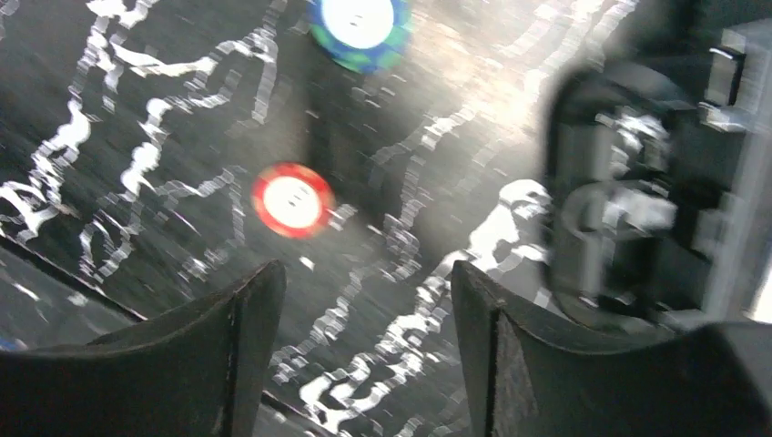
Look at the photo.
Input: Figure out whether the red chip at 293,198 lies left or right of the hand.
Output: left
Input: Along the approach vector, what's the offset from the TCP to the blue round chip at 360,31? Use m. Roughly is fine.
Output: approximately 0.09 m
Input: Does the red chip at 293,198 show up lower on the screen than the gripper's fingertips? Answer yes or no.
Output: no
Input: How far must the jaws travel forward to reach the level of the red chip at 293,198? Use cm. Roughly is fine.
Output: approximately 6 cm
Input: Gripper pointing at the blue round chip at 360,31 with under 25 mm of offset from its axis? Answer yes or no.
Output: no
